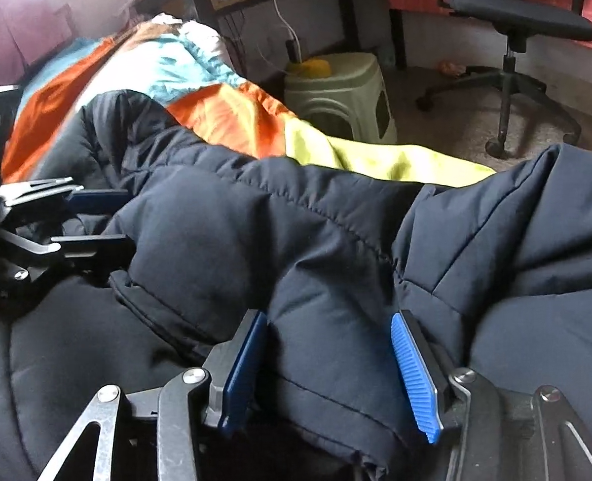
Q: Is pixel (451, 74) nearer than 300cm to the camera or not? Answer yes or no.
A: yes
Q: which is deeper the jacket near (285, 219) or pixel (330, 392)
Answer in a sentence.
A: My answer is the jacket near (285, 219).
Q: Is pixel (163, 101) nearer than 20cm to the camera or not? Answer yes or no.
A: no
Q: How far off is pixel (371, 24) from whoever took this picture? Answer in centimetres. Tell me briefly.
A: 131cm or so.
